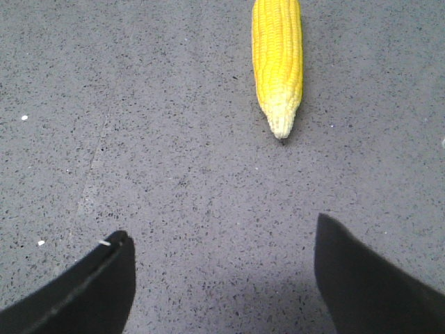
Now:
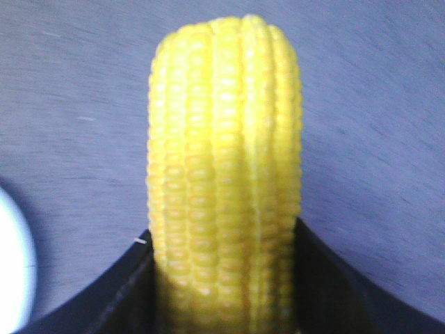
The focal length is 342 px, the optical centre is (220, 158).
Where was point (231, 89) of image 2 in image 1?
out of view
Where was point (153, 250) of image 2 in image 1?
on the gripper
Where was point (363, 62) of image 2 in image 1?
out of view
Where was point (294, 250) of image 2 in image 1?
on the gripper
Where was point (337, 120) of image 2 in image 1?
out of view
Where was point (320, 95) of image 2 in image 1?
out of view
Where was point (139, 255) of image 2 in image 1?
on the gripper
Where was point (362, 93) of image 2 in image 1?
out of view
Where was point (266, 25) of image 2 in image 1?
out of view
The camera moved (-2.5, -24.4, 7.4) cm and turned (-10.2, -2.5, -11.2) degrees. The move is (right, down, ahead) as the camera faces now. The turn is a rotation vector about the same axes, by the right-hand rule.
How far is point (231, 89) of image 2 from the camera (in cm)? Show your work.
In image 1: out of view, so can't triangulate
Depth ≈ 9.4 cm
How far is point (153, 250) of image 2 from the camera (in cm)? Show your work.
In image 1: it moves with the camera, so can't triangulate
Depth ≈ 9.8 cm
